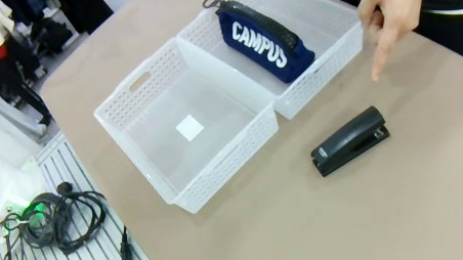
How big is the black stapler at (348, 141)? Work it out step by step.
Actual size ~ 11.4 cm
Endpoints: (315, 164), (383, 119)
Size in the image = sqrt((383 - 315)**2 + (164 - 119)**2) = 82 px
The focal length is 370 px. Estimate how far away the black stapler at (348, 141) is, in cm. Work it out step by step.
Depth = focal length * actual size / size in the image = 370 * 11.4 / 82 = 51.4 cm
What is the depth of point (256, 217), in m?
0.534
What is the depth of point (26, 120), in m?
2.133
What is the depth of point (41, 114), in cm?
234.8
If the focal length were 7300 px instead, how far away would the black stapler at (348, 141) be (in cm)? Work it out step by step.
Depth = focal length * actual size / size in the image = 7300 * 11.4 / 82 = 1014.9 cm
